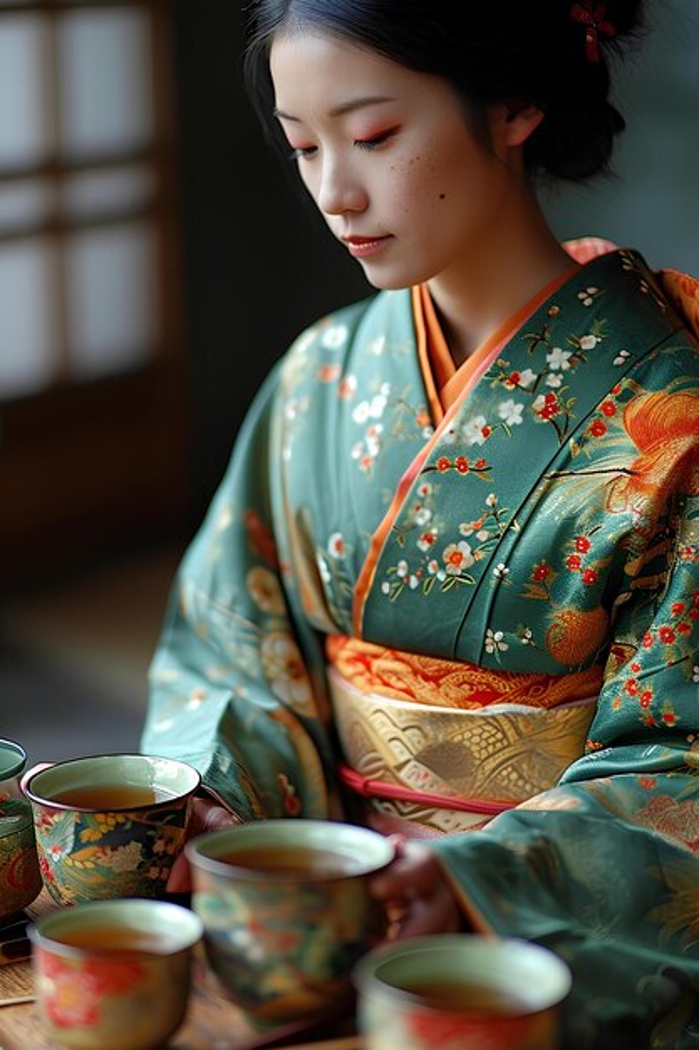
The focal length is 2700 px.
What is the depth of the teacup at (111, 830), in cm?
143.6
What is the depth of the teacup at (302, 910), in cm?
127.2
